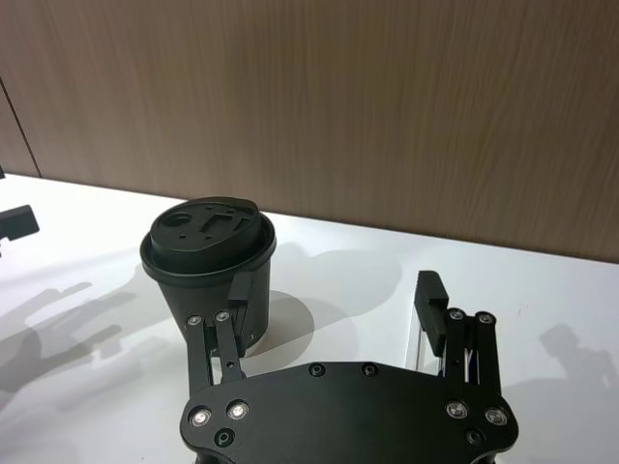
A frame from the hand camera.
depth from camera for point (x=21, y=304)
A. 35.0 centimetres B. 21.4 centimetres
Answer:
A. 35.0 centimetres
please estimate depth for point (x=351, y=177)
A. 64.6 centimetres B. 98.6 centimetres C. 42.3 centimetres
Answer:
C. 42.3 centimetres
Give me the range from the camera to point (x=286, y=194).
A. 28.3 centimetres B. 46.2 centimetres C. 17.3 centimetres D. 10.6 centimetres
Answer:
B. 46.2 centimetres
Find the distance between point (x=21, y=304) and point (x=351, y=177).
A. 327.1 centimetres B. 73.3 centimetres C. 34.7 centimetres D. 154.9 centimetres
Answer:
C. 34.7 centimetres
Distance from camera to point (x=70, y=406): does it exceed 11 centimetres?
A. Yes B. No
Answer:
A. Yes
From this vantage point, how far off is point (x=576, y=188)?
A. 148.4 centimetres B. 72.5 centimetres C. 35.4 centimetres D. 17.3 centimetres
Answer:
C. 35.4 centimetres
